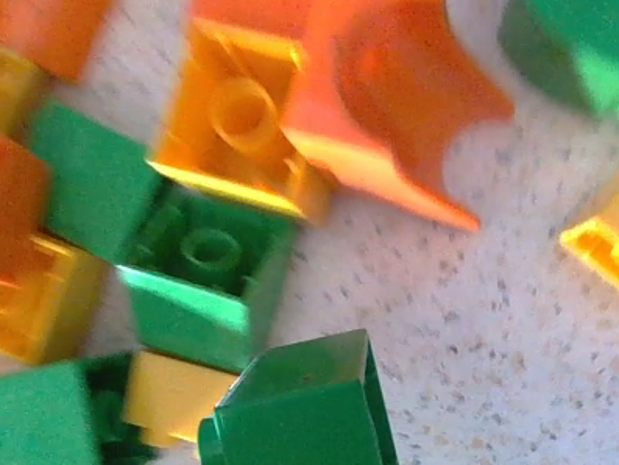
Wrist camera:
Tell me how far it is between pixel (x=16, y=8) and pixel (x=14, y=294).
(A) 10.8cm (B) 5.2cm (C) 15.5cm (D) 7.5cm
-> D
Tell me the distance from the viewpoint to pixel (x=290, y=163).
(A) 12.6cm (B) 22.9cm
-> A
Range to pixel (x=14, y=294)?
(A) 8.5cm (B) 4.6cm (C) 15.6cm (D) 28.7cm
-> C
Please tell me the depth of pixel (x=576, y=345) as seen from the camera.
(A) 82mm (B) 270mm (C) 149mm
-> C
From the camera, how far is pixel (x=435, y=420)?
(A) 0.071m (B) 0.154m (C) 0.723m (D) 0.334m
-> B
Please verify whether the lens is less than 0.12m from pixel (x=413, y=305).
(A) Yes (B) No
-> B
